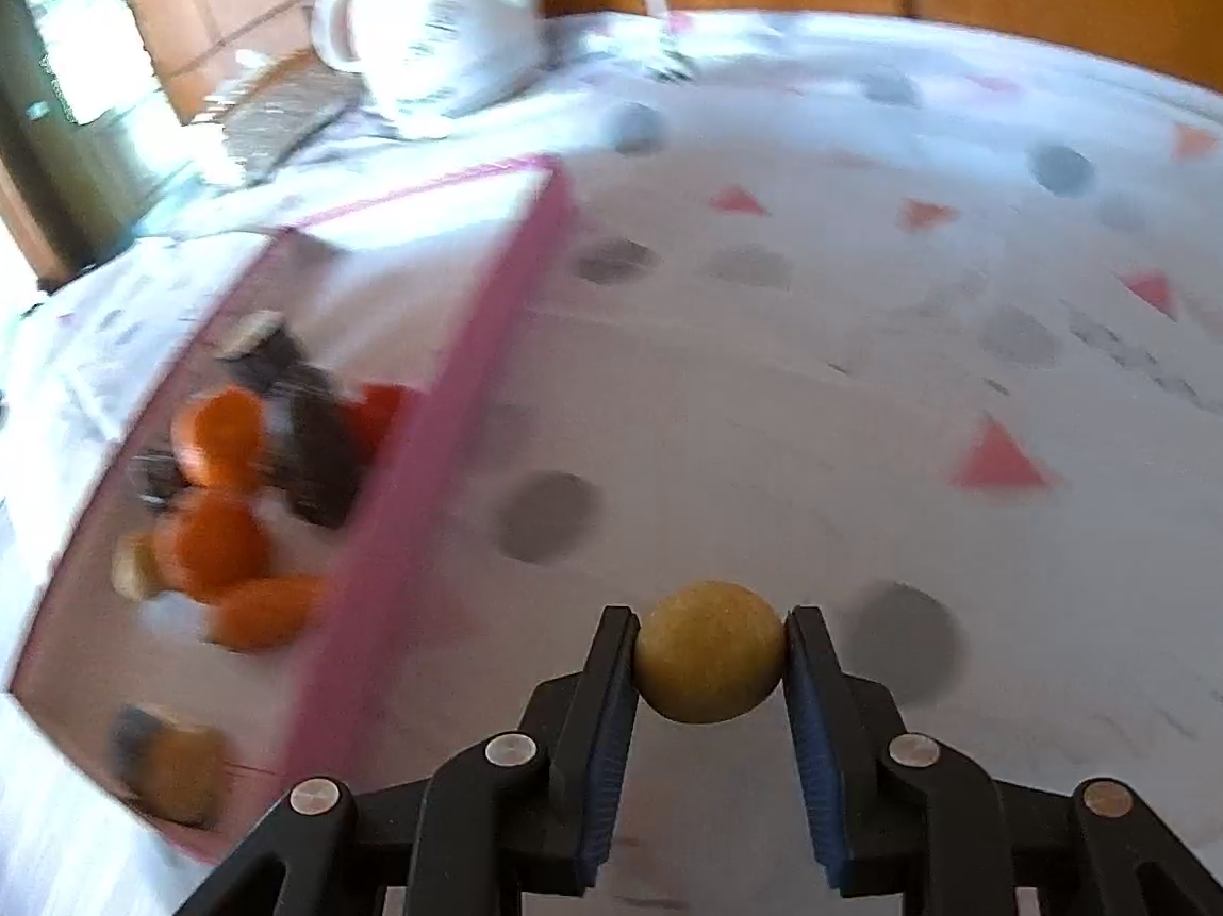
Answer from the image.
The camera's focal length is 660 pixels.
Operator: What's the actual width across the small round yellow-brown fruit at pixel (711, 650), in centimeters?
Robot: 2.5 cm
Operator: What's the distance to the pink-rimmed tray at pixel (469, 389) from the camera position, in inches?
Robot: 8.0 in
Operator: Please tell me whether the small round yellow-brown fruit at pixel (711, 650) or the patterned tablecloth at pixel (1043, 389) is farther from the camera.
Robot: The patterned tablecloth
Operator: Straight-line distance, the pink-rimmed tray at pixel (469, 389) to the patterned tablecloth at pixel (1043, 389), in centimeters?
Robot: 18.3 cm
